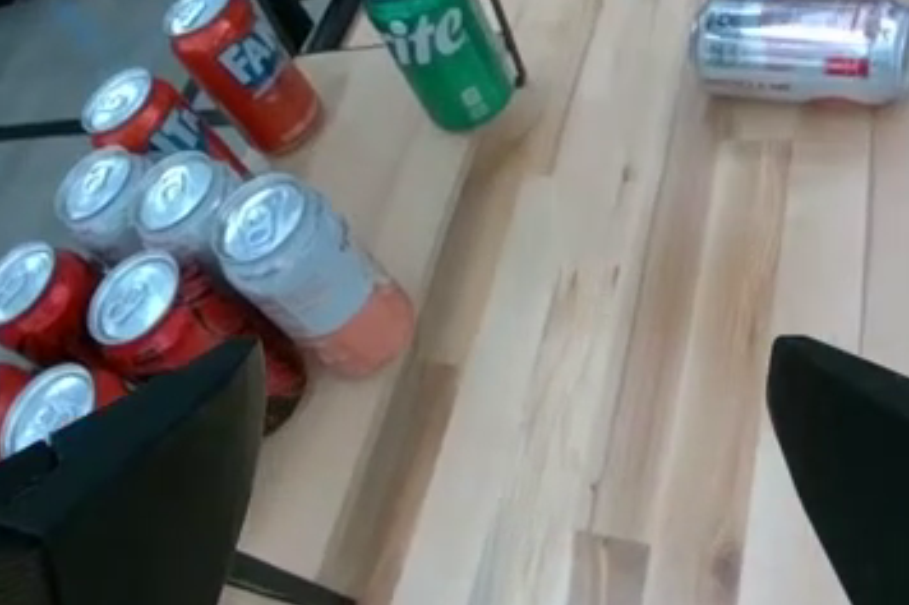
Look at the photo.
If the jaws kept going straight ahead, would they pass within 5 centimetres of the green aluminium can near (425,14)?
Yes
